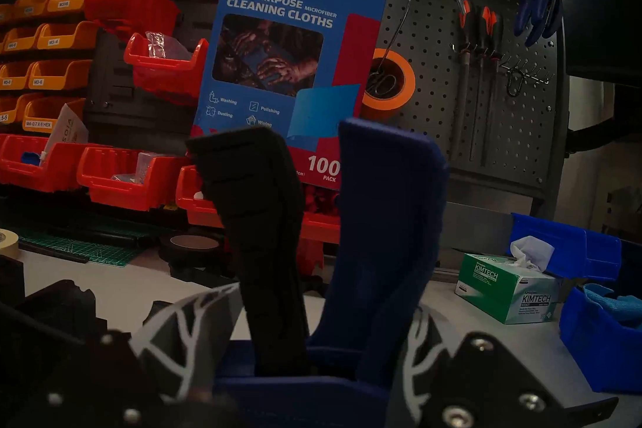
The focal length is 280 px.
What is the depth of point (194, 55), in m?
0.346
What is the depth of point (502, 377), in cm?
6.2
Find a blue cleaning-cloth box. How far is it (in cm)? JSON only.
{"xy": [287, 58], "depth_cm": 29.7}
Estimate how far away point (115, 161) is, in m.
0.398
